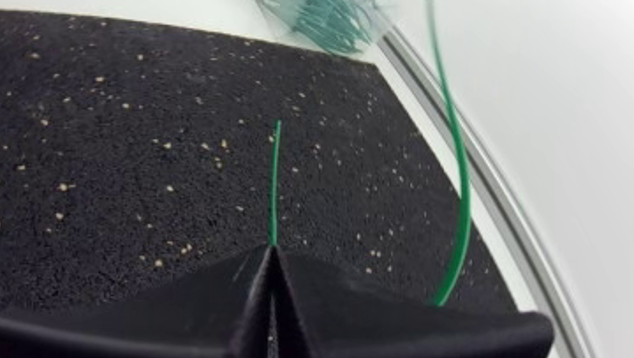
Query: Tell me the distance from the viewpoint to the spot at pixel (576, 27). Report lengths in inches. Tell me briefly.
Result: Approximately 17.7 inches.
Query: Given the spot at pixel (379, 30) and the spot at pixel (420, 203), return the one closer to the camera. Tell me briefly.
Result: The spot at pixel (420, 203) is the nearer one.
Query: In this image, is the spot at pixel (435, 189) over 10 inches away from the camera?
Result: Yes
